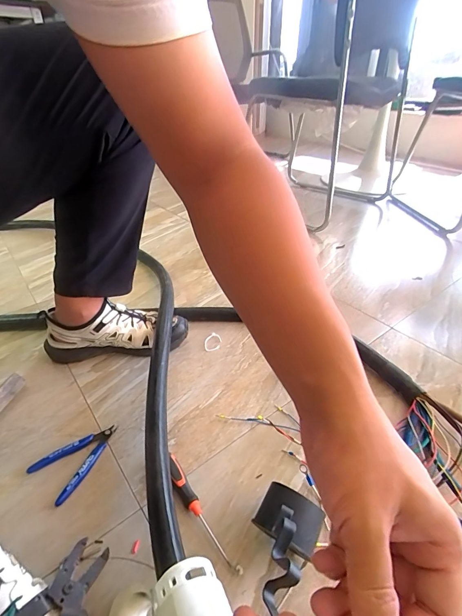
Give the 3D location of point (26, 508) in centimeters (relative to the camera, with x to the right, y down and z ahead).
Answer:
(-26.6, 26.1, 42.1)

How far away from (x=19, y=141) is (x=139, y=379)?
40.6 cm

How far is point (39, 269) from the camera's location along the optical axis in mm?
983

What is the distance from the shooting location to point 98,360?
0.65m

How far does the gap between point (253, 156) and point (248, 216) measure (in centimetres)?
5.1

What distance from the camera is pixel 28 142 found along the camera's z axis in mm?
367

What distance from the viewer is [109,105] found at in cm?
37.2

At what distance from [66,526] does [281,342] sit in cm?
38.3

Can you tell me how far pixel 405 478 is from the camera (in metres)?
0.17

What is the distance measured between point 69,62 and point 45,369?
0.52 meters

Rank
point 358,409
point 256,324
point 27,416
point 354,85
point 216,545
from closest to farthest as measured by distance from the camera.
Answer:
point 358,409 < point 256,324 < point 216,545 < point 27,416 < point 354,85

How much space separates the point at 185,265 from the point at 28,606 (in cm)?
80.7

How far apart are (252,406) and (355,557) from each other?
388 mm

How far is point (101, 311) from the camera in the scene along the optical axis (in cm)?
59.1

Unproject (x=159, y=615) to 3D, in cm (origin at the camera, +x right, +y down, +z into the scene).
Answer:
(-5.8, 25.0, 26.3)

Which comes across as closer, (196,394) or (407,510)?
(407,510)

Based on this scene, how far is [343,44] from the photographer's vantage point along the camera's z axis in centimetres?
91.5

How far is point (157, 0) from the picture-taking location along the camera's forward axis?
20.6 cm

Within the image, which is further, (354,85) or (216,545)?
(354,85)

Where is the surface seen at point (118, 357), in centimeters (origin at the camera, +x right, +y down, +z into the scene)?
(-22.7, 10.1, 65.3)

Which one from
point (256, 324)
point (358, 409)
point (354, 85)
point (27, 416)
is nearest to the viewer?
point (358, 409)

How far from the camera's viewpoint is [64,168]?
38.9 cm

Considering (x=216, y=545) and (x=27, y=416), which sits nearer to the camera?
(x=216, y=545)
